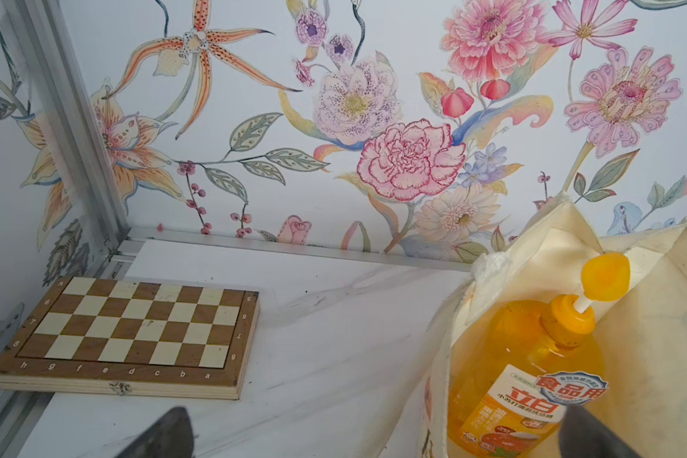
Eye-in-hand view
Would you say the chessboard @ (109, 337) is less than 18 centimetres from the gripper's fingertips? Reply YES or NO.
NO

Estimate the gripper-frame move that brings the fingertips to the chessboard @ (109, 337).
left: 29.8 centimetres; down: 20.9 centimetres; forward: 24.9 centimetres

